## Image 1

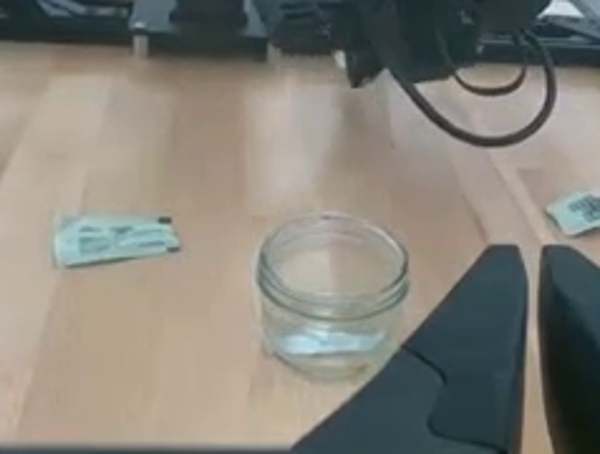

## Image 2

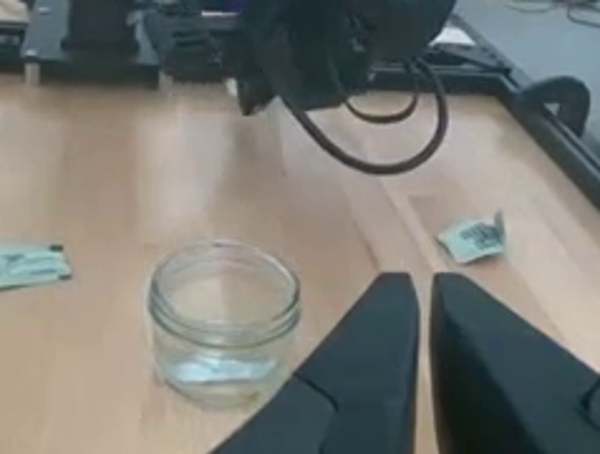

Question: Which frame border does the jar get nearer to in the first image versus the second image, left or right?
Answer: right

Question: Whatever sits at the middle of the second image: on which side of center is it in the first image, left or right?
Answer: right

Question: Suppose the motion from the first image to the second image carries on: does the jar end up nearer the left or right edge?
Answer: left

